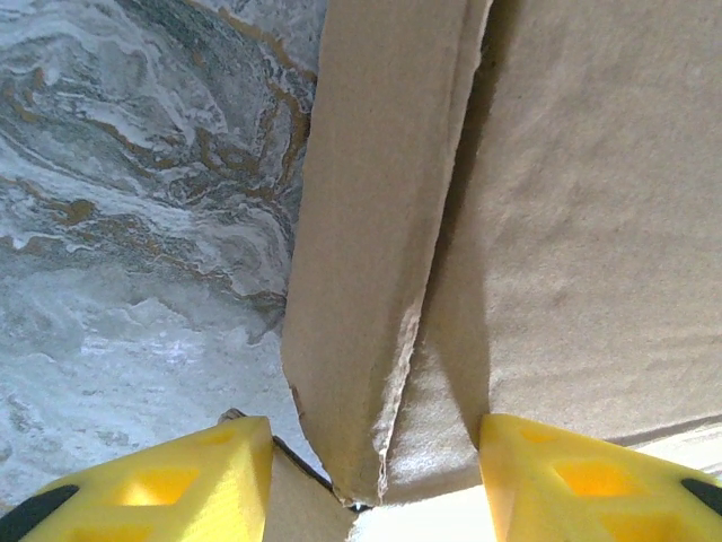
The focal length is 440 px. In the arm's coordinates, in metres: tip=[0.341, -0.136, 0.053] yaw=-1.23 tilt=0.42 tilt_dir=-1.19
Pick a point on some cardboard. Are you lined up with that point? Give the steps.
Cardboard: at (543, 287)
Spot straight below the gripper: (372, 438)
Offset right in the picture ≈ 0.034 m
Offset up in the picture ≈ 0.031 m
Picture right, in the arm's axes = (cos(yaw), sin(yaw)) = (cos(-1.23), sin(-1.23)) = (0.334, -0.942)
Picture up, in the arm's axes = (-sin(yaw), cos(yaw)) = (0.942, 0.334)
Move = offset right * picture right + offset up * picture up = 0.034 * (0.334, -0.942) + 0.031 * (0.942, 0.334) = (0.041, -0.022) m
Goal = tip + move = (0.341, -0.136) + (0.041, -0.022) = (0.382, -0.158) m
Length of the move = sqrt(0.041^2 + (-0.022)^2) = 0.047 m
Lined up (within 0.02 m)? 0.047 >= 0.02, so no
